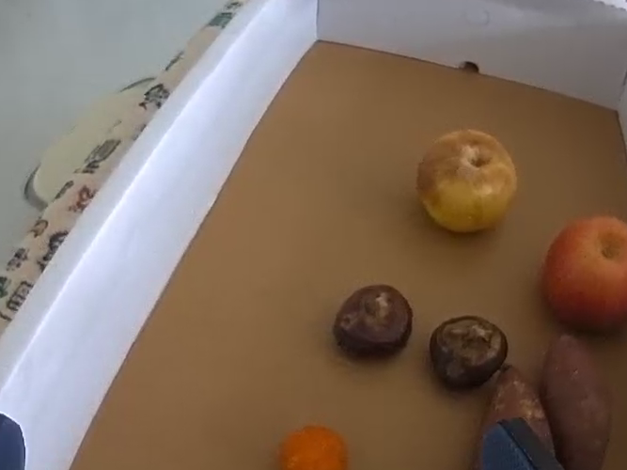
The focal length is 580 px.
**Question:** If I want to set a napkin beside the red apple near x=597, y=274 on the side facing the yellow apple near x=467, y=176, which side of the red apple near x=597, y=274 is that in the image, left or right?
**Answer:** Left

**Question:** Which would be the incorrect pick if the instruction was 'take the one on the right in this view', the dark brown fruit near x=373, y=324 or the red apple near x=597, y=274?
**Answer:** The dark brown fruit

